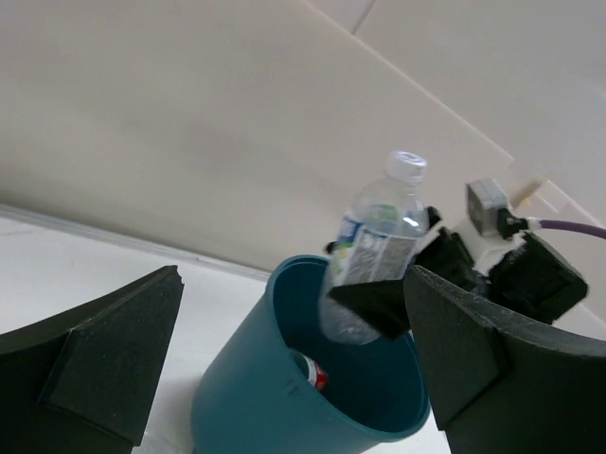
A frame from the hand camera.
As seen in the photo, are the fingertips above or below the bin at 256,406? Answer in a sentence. The fingertips appear above the bin at 256,406 in the photo.
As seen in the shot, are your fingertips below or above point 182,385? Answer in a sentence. In the shot, the fingertips are above point 182,385.
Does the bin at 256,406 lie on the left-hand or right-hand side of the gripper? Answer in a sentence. To grasp the bin at 256,406, the jaws have to slide left.
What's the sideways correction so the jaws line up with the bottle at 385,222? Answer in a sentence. The horizontal offset in the image from the tool tip to the bottle at 385,222 is 8 cm to the right.
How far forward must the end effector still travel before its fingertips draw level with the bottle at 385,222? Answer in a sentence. In the pointing direction, the distance still to close between the jaws and the bottle at 385,222 is 13 cm.
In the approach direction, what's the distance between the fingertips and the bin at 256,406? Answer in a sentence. To be level with the bin at 256,406, the gripper must still advance 2 cm.
